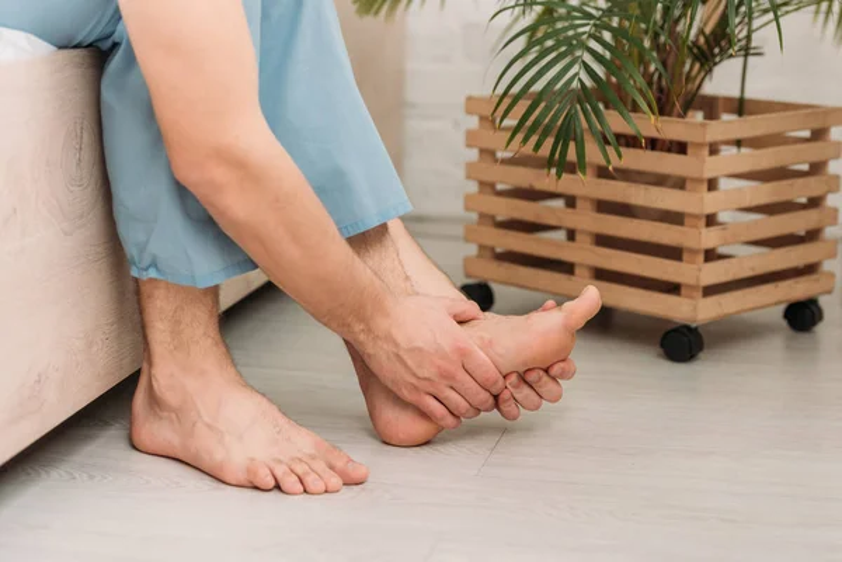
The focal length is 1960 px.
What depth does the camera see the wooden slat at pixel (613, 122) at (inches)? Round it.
about 103 in

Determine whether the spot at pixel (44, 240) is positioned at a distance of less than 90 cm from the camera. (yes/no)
no

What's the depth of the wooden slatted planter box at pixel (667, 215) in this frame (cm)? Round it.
about 269 cm

